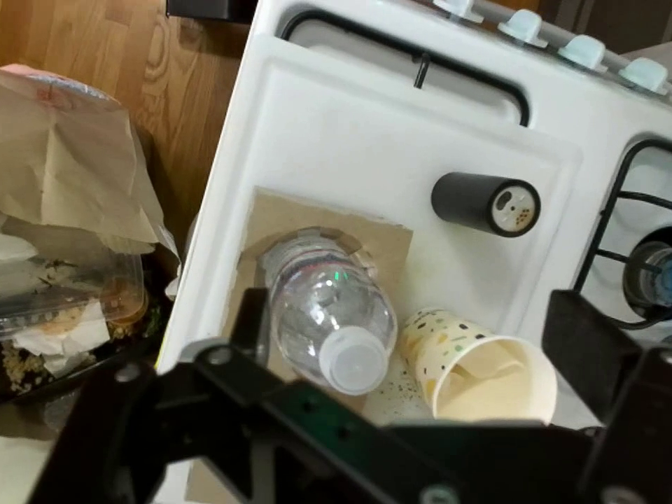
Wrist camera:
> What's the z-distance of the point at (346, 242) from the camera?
About 339 millimeters.
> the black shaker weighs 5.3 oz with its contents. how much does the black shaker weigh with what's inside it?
it weighs 5.3 oz with its contents.
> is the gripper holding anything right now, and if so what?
nothing, its jaws look open
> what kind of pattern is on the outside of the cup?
scattered multicolored spots
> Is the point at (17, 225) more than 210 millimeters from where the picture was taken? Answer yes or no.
Yes
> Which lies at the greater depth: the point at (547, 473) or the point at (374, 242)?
It's the point at (374, 242).
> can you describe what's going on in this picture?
a black gripper is over a white stovetop with a clear plastic bottle on a piece of cardboard, a spotted cup tipped on its side and a black shaker. to the left, there's a brown paper bag and a clear plastic container with food scraps, with a wood floor behind them.
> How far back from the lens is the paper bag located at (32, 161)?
The depth is 503 millimeters.
